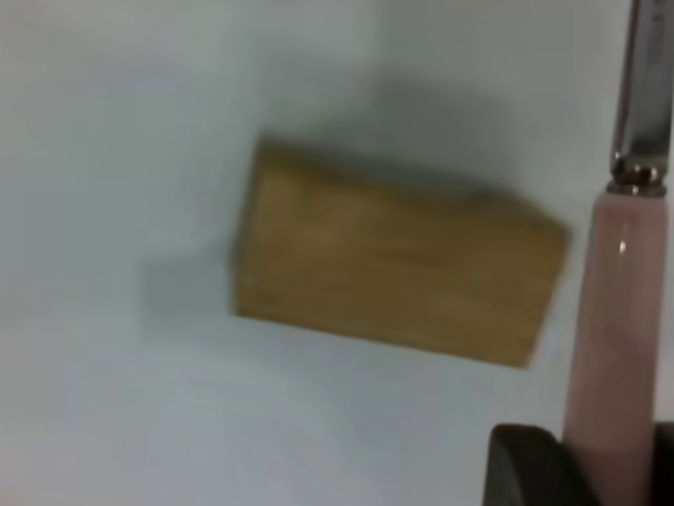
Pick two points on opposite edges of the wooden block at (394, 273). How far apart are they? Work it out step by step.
Physical size ≈ 4.2 cm
Edges: (379, 341), (417, 174)
Apparent size = sqrt((417 - 379)^2 + (341 - 174)^2) = 171 px
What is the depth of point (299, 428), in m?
0.226
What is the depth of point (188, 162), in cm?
19.8
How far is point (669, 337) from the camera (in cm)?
21.9
